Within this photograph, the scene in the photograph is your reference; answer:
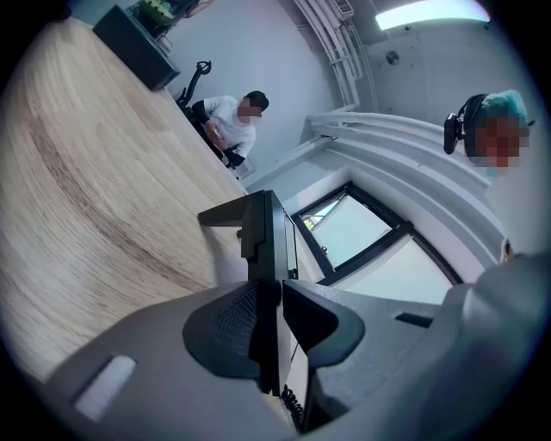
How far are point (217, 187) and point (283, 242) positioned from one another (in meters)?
0.213

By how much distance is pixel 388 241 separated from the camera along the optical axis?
89.3cm

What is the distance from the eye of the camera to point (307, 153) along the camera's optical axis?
1.988 metres

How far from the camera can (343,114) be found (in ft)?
3.851

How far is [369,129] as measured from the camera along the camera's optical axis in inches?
43.16

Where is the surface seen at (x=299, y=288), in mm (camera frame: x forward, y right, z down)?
(85, 17, 50)

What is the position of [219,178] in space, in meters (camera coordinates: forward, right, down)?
(0.299, -0.138, -0.099)

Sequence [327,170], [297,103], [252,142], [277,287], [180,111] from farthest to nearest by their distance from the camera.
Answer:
[297,103], [327,170], [252,142], [180,111], [277,287]

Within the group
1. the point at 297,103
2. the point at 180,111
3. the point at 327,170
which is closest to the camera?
the point at 180,111

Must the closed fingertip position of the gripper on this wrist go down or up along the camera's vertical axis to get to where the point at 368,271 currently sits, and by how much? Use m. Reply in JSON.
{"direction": "down", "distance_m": 0.396}

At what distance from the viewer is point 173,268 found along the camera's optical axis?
87 millimetres

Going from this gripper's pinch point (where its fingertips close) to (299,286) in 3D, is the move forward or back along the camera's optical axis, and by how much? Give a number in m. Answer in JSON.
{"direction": "back", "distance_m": 0.021}

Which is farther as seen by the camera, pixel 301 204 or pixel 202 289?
pixel 301 204

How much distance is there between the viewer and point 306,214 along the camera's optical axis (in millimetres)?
1623

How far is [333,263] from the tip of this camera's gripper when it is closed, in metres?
1.371

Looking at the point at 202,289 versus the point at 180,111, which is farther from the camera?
the point at 180,111

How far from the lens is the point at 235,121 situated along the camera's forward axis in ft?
2.968

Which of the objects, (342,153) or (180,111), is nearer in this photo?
(180,111)

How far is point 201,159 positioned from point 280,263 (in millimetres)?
277

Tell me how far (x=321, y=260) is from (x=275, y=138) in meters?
2.003

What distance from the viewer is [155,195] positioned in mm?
102

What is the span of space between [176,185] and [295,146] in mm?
2450

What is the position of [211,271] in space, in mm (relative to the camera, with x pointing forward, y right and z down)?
(126, -69, 57)

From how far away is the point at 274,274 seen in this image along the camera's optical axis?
104 mm

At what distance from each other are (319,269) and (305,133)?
7.234 feet

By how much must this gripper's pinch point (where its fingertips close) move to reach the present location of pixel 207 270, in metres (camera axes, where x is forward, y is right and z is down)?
(0.011, -0.079, 0.001)

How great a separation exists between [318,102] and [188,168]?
2637 millimetres
